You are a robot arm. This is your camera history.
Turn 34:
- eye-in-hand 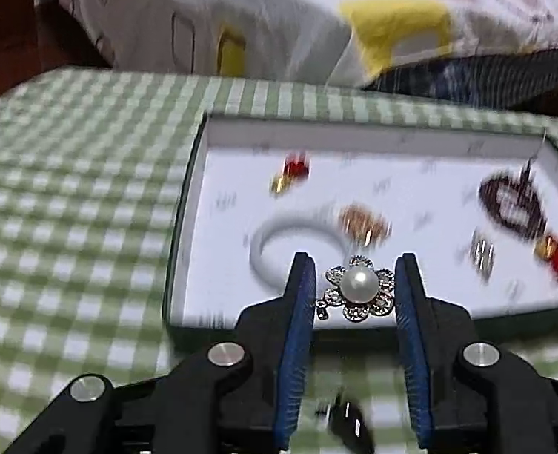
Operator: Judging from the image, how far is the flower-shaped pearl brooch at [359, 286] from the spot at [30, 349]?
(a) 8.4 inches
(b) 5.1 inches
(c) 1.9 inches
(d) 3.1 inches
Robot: (a) 8.4 inches
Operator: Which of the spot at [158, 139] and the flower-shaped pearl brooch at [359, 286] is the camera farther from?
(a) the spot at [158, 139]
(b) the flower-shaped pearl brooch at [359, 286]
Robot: (a) the spot at [158, 139]
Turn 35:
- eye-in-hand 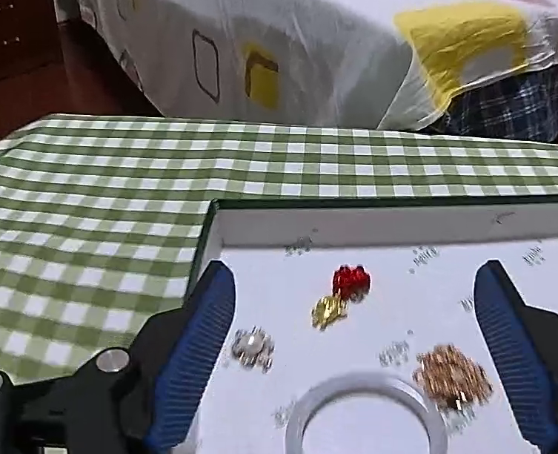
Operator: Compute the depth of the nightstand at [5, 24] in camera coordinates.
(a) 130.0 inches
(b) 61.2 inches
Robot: (b) 61.2 inches
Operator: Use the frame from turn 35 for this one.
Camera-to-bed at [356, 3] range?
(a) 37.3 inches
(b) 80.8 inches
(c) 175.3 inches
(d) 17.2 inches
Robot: (d) 17.2 inches
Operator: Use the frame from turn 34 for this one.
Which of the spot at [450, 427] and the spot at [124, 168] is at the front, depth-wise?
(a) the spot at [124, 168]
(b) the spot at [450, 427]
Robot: (b) the spot at [450, 427]
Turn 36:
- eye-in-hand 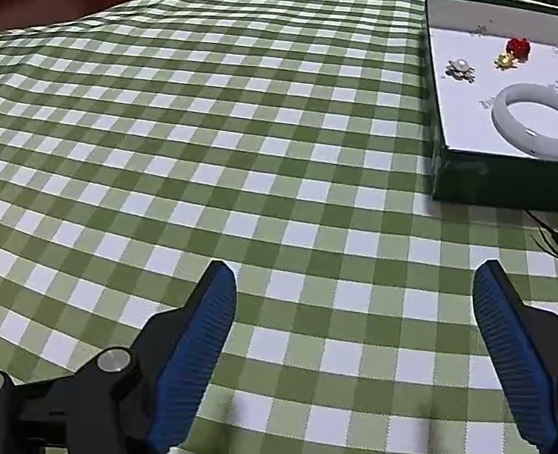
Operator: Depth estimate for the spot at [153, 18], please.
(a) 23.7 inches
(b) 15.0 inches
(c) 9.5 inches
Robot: (b) 15.0 inches
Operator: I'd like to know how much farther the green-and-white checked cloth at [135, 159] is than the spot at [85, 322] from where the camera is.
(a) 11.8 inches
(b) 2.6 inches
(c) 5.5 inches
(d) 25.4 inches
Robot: (b) 2.6 inches
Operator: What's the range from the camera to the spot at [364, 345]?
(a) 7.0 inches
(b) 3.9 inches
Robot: (a) 7.0 inches
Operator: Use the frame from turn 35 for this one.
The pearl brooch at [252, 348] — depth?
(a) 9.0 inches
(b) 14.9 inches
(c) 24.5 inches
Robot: (a) 9.0 inches
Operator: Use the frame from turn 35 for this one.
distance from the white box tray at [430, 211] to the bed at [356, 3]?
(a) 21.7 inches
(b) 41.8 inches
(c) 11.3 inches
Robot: (c) 11.3 inches
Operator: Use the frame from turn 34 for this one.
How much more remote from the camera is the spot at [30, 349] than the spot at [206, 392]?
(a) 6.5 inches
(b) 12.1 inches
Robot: (a) 6.5 inches
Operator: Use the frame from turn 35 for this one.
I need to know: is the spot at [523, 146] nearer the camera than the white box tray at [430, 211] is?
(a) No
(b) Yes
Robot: (a) No
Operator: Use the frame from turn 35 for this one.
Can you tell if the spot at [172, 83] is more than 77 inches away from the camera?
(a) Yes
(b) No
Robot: (b) No
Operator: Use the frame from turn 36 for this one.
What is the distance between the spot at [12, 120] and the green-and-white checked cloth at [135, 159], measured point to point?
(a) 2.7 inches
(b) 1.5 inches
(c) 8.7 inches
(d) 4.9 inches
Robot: (d) 4.9 inches
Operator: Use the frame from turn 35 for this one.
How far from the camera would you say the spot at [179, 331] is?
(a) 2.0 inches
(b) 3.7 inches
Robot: (b) 3.7 inches
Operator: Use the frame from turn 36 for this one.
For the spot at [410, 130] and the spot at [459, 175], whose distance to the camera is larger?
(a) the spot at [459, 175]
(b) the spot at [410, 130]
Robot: (b) the spot at [410, 130]
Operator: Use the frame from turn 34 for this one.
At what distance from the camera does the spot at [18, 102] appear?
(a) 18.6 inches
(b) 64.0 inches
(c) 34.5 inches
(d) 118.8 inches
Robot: (a) 18.6 inches
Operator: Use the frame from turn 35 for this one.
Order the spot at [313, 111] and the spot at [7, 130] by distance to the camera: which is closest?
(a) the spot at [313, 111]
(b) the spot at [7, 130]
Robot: (a) the spot at [313, 111]
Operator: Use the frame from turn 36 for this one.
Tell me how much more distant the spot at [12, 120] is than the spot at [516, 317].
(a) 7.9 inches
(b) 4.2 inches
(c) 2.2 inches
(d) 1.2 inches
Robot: (a) 7.9 inches
